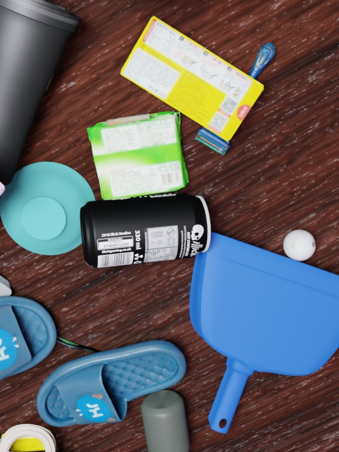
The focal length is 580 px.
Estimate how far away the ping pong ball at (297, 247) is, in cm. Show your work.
Edge pixels: (282, 245), (316, 245)
True size across the view ≈ 4.3 cm
Apparent size = 316 − 282 = 34 px
Distance = focal length × true size / apparent size = 580 × 4.3 / 34 = 73.4 cm
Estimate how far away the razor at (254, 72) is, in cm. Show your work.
Edge pixels: (275, 46), (202, 144)
True size across the view ≈ 14.7 cm
Apparent size = √((275 − 202)² + (144 − 46)²) = 122 px
Distance = focal length × true size / apparent size = 580 × 14.7 / 122 = 69.9 cm
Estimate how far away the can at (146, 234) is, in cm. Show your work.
Edge pixels: (81, 235), (210, 223)
True size across the view ≈ 15.6 cm
Apparent size = √((210 − 81)² + (235 − 223)²) = 130 px
Distance = focal length × true size / apparent size = 580 × 15.6 / 130 = 69.6 cm
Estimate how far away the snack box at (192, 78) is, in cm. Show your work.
Edge pixels: (135, 44), (247, 114)
True size across the view ≈ 15.4 cm
Apparent size = √((247 − 135)² + (114 − 44)²) = 132 px
Distance = focal length × true size / apparent size = 580 × 15.4 / 132 = 67.7 cm
